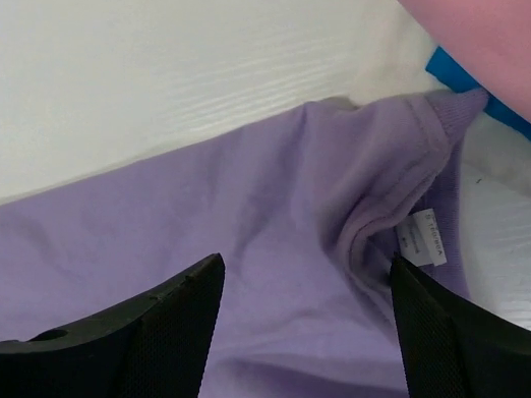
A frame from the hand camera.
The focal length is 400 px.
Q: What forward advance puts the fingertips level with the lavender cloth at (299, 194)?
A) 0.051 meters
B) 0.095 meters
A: A
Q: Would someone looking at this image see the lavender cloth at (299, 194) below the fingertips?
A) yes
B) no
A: B
